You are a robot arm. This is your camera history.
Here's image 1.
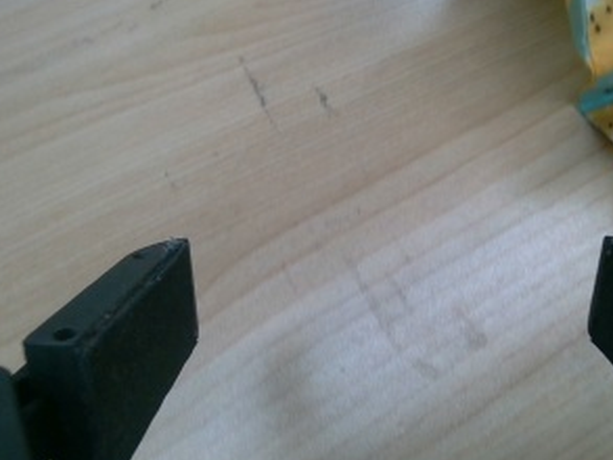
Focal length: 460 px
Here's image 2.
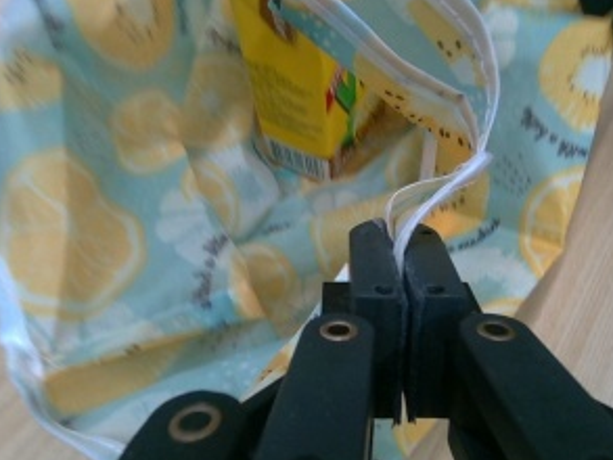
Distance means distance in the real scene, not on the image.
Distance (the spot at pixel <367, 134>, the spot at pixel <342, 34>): 3 in
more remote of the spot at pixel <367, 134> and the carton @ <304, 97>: the spot at pixel <367, 134>
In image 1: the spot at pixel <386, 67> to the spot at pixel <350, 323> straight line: 4 in
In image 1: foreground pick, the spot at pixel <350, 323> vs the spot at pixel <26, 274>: the spot at pixel <350, 323>
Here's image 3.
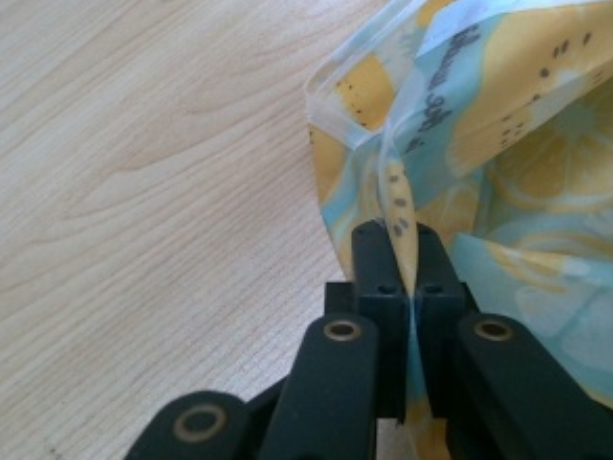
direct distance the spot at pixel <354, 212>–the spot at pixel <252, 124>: 2 in
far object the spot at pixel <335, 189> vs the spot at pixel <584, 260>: the spot at pixel <335, 189>
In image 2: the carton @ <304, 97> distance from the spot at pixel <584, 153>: 4 in
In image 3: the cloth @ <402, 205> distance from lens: 4 in
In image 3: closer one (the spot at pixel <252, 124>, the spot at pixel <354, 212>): the spot at pixel <354, 212>
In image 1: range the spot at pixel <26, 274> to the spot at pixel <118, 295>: 4 in
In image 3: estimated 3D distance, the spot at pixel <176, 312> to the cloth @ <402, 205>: 3 in
